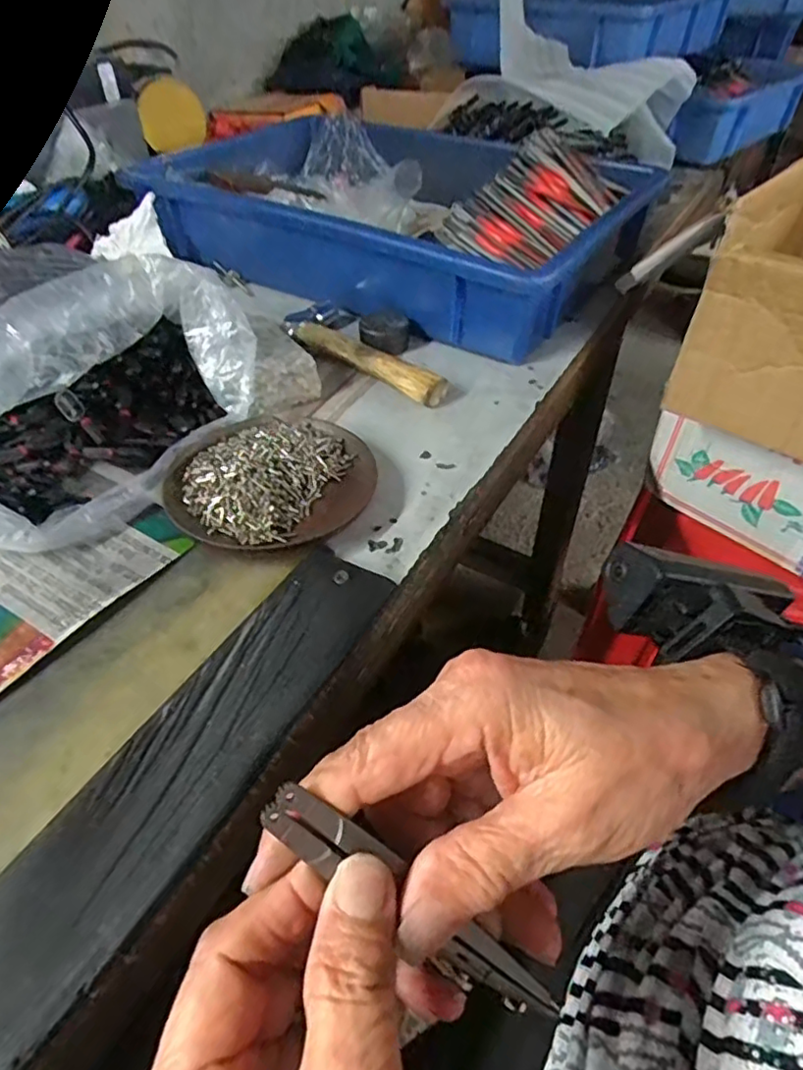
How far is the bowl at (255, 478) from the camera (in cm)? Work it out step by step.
Endpoints: (160, 501), (376, 465)
True size ≈ 12.3 cm
Size in the image = √((376 - 160)² + (501 - 465)²) = 219 px
Focal length ≈ 630 px
Distance from the camera = focal length · true size / size in the image = 630 · 12.3 / 219 = 35.4 cm
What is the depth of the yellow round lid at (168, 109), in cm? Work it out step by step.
Endpoints: (168, 75), (168, 153)
True size ≈ 8.5 cm
Size in the image = 153 - 75 = 78 px
Distance from the camera = focal length · true size / size in the image = 630 · 8.5 / 78 = 68.7 cm
